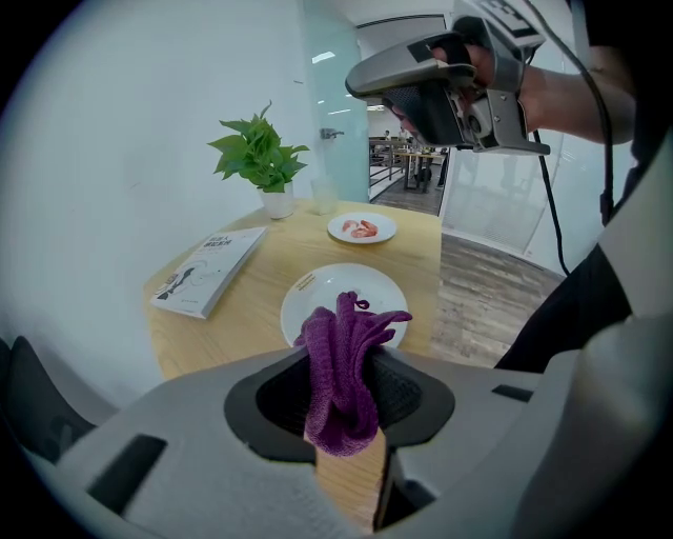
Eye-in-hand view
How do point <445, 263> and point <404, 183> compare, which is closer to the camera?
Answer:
point <445, 263>
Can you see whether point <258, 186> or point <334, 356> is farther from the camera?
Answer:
point <258, 186>
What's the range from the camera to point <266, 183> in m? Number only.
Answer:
0.315
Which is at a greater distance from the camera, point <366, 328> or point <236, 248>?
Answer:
point <236, 248>
